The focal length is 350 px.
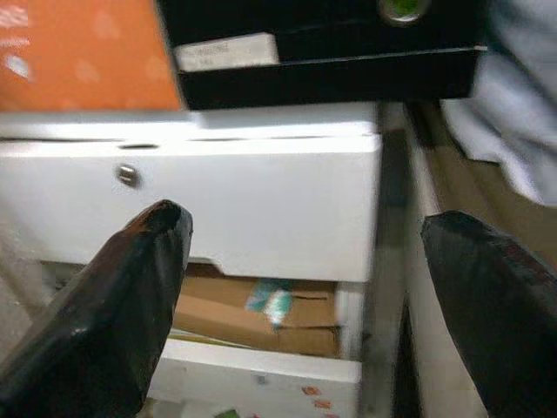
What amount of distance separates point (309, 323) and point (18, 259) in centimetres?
34.0

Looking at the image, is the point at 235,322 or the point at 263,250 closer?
the point at 263,250

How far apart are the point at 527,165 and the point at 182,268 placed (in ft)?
0.881

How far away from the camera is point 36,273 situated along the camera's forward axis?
405 mm

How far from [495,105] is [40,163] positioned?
38.2cm

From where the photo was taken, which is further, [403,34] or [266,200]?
[266,200]

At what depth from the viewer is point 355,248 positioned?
1.008ft

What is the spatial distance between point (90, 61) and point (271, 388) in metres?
0.418

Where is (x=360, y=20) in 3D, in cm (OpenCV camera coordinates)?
(4.8, -10.8, 20.4)

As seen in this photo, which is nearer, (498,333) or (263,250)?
(498,333)

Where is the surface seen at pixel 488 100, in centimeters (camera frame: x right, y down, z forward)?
(15.0, -7.5, 25.0)

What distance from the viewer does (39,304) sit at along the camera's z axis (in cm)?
41.1

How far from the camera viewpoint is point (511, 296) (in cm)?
6.4

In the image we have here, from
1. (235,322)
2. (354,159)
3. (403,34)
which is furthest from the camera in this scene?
(235,322)

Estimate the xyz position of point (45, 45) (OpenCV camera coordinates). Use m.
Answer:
(-0.180, -0.125, 0.274)

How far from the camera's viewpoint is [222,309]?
0.461 meters

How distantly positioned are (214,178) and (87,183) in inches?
5.04

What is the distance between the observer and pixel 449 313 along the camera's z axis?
0.285 feet

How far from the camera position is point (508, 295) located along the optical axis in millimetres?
64

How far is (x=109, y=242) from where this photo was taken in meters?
0.072

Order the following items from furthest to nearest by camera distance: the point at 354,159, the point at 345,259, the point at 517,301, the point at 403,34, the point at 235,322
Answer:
the point at 235,322 > the point at 345,259 > the point at 354,159 > the point at 403,34 > the point at 517,301

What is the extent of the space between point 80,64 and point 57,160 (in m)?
0.092

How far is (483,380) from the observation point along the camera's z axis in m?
0.073
